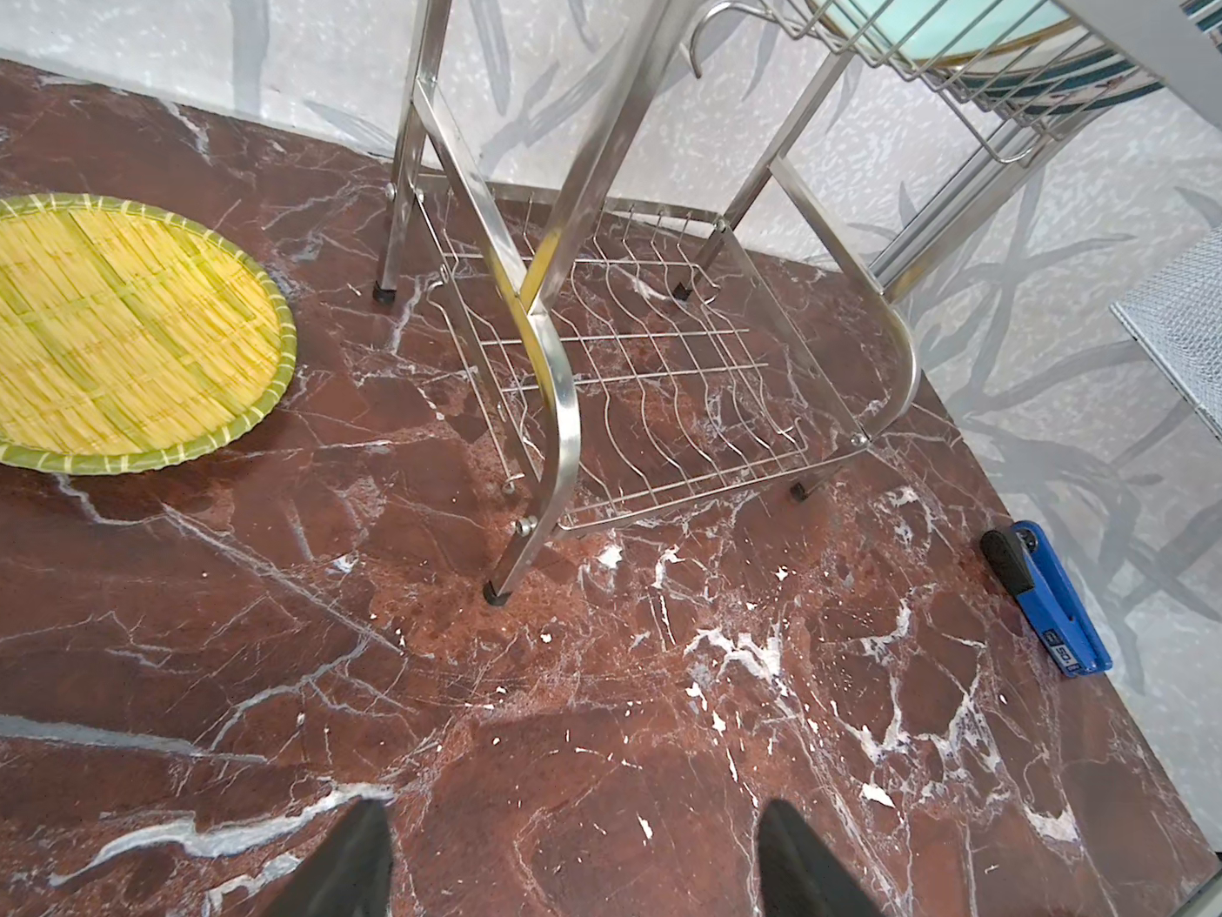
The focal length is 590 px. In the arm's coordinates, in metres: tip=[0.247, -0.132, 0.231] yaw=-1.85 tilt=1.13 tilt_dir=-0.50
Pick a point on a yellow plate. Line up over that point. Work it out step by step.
Yellow plate: pixel (77, 332)
Where the gripper would land: (364, 908)
Gap right in the picture ≈ -0.203 m
Gap up in the picture ≈ 0.247 m
Picture right, in the arm's axes = (cos(yaw), sin(yaw)) = (cos(-1.85), sin(-1.85)) = (-0.276, -0.961)
Picture up, in the arm's axes = (-sin(yaw), cos(yaw)) = (0.961, -0.276)
Move = gap right · picture right + gap up · picture up = -0.203 · (-0.276, -0.961) + 0.247 · (0.961, -0.276) = (0.293, 0.127) m
Target = tip + move = (0.247, -0.132) + (0.293, 0.127) = (0.540, -0.005) m
Distance to move = √(0.293² + 0.127²) = 0.319 m
Lined up already (within 0.02 m)? 0.319 ≥ 0.02, so no
